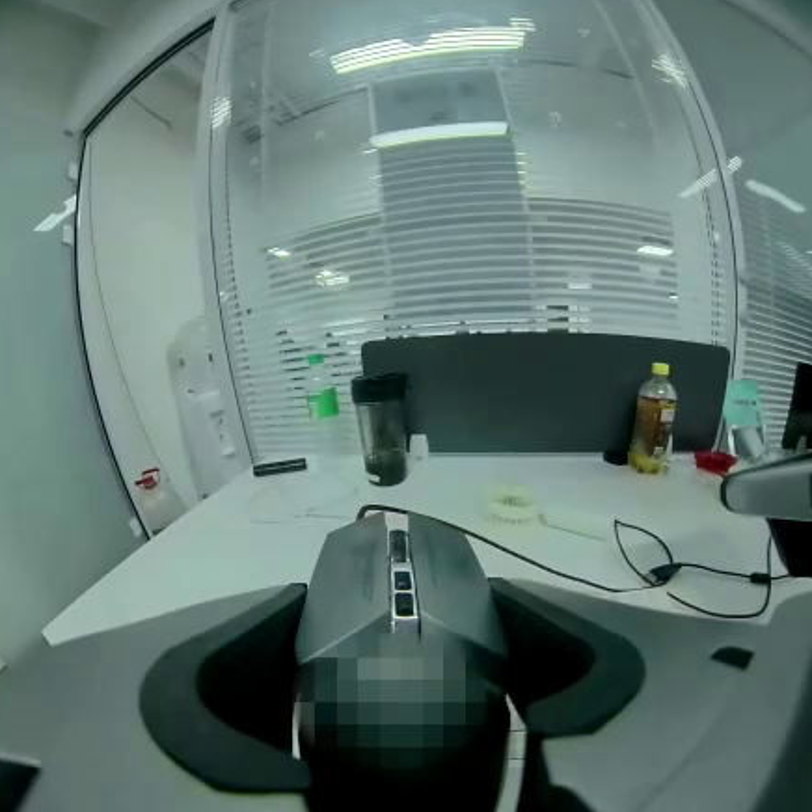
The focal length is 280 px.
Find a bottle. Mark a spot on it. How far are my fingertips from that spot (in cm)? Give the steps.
Where the fingertips would meet: pixel (416, 578), depth ≈ 11.0 cm
Bottle: pixel (321, 393), depth ≈ 51.9 cm
Ahead = object depth - fingertip depth = 51.9 - 11.0 = 40.9 cm
Right of the fingertips ≈ -15.2 cm
Down from the fingertips ≈ -15.9 cm
Total distance = √(ahead² + right² + down²) = √(40.9² + (-15.2)² + (-15.9)²) = 46.4 cm
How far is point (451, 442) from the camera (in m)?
0.569
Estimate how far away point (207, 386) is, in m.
1.642
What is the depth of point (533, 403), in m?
0.505
